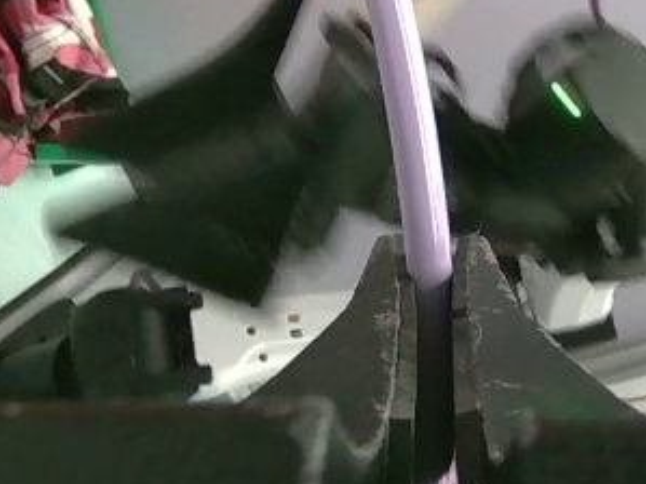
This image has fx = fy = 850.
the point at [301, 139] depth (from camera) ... 30.6 cm
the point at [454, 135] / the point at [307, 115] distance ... 8.4 cm
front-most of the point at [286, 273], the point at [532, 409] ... the point at [532, 409]
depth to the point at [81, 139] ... 38.5 cm
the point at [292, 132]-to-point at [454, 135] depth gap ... 5.4 cm
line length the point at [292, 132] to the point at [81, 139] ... 12.3 cm
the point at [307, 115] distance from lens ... 30.4 cm
